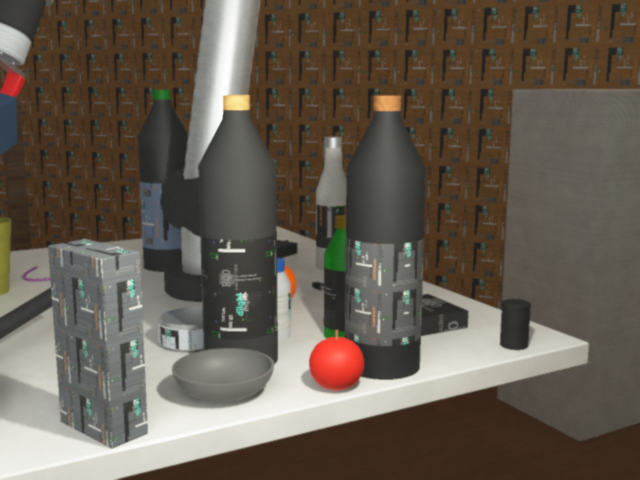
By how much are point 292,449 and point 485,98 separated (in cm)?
164.3

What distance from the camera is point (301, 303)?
114.6 cm

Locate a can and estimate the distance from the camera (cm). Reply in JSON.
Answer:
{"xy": [181, 330], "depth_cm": 93.0}

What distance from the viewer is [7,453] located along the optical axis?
68.4 centimetres

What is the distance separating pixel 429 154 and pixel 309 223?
656 millimetres

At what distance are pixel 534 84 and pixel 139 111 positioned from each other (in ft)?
6.206

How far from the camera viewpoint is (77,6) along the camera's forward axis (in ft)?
12.465

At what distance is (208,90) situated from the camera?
1134 mm

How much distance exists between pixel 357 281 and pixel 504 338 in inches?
9.07

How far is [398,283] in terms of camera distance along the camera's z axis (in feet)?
2.732

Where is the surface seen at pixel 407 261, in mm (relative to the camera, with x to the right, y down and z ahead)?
(95, 23, 832)

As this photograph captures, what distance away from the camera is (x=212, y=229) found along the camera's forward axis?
2.778 feet

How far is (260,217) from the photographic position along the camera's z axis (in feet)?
2.777

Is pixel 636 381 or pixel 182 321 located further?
pixel 636 381

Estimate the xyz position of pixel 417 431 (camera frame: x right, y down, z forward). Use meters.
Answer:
(0.346, 0.679, 2.714)

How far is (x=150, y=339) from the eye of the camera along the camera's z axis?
3.235 ft

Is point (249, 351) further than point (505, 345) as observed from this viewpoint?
No
